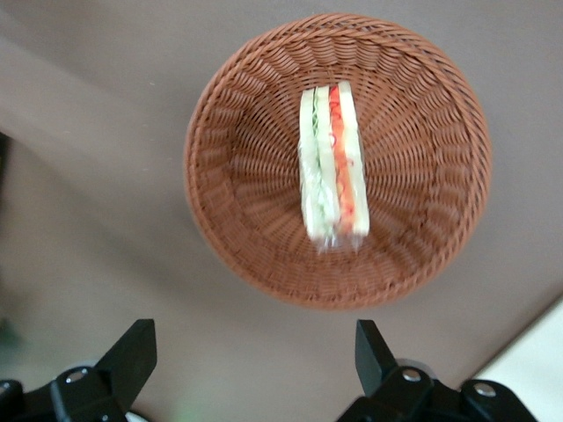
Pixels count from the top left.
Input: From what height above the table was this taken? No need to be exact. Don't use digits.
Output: three hundred seventy-nine millimetres
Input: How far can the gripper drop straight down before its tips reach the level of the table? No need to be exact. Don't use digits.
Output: two hundred forty-nine millimetres
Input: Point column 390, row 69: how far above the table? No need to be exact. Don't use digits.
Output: twenty-three millimetres
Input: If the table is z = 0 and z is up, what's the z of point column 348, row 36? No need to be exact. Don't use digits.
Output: fifty millimetres
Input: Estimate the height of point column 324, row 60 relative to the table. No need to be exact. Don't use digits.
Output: nineteen millimetres
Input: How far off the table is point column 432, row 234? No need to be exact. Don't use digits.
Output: thirty-six millimetres
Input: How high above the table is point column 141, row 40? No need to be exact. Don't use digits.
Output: zero millimetres
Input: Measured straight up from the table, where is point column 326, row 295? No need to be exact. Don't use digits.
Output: forty-four millimetres
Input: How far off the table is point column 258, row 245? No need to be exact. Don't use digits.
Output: twenty-two millimetres
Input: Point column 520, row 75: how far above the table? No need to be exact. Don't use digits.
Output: zero millimetres
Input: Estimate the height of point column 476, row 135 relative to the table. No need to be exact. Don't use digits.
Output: fifty-seven millimetres
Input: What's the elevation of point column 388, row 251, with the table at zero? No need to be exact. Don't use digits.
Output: nineteen millimetres
